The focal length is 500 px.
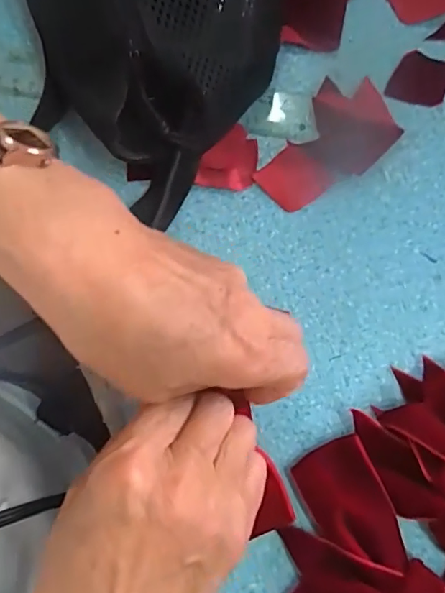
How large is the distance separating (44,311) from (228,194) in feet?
0.445

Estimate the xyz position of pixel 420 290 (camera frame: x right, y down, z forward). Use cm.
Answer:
(11.0, -0.4, 27.1)

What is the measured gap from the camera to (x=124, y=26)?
0.777ft

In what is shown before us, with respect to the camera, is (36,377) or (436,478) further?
(36,377)

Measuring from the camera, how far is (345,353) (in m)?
0.270

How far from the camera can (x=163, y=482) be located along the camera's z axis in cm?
20.2

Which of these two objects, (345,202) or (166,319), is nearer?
(166,319)

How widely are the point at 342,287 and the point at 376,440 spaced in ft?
0.263

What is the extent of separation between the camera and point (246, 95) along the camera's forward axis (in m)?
0.265

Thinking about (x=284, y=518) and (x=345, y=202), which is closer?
(x=284, y=518)

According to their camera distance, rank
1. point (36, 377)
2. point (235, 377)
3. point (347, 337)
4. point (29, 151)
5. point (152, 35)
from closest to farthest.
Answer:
point (29, 151), point (235, 377), point (152, 35), point (347, 337), point (36, 377)

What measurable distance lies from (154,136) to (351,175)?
114 millimetres

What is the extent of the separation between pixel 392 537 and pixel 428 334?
3.96 inches

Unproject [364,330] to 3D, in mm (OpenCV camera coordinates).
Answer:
(78, 18, 271)

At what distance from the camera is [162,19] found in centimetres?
23.6

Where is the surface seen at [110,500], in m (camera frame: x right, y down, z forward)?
(-0.041, 0.075, 0.199)

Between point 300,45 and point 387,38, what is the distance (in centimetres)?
5.6

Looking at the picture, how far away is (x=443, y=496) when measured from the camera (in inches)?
9.51

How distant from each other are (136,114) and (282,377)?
0.502 ft

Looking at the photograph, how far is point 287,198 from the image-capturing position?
11.12 inches

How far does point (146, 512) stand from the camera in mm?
196

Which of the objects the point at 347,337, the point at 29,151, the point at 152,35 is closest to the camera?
the point at 29,151

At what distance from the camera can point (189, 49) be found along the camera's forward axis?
0.240 m
